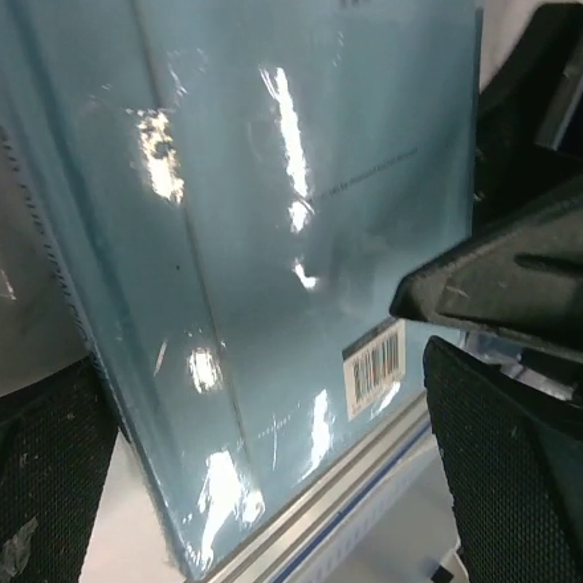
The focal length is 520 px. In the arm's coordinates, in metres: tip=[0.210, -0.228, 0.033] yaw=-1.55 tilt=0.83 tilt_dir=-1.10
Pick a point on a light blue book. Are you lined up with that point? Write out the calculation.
Light blue book: pixel (240, 138)
Where the gripper would land, going straight down: (270, 350)
Offset right in the picture ≈ -0.007 m
Offset up in the picture ≈ 0.062 m
Picture right, in the arm's axes = (cos(yaw), sin(yaw)) = (cos(-1.55), sin(-1.55)) = (0.021, -1.000)
Picture up, in the arm's axes = (-sin(yaw), cos(yaw)) = (1.000, 0.021)
Move = offset right * picture right + offset up * picture up = -0.007 * (0.021, -1.000) + 0.062 * (1.000, 0.021) = (0.062, 0.008) m
Target = tip + move = (0.210, -0.228) + (0.062, 0.008) = (0.272, -0.220) m
Length of the move = sqrt(0.062^2 + 0.008^2) = 0.063 m
Lined up (within 0.02 m)? 0.063 >= 0.02, so no
